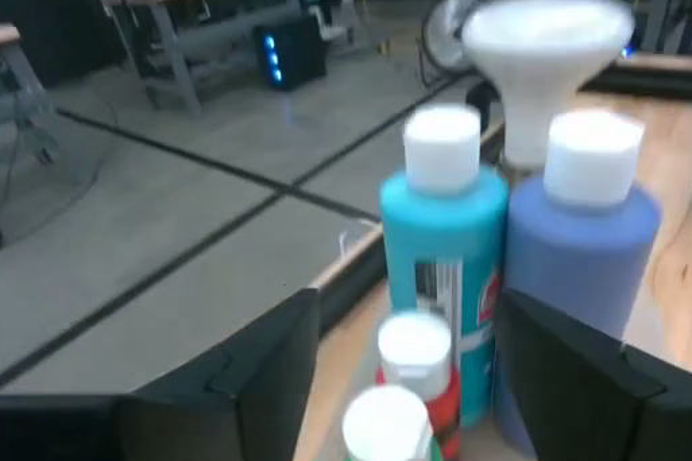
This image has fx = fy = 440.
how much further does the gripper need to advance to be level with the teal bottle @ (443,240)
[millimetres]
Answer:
About 50 mm.
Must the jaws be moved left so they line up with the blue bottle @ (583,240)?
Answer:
No
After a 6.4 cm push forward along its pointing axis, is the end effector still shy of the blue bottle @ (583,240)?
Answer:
No
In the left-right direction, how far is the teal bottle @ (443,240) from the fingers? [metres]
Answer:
0.014 m right to line up with the teal bottle @ (443,240).
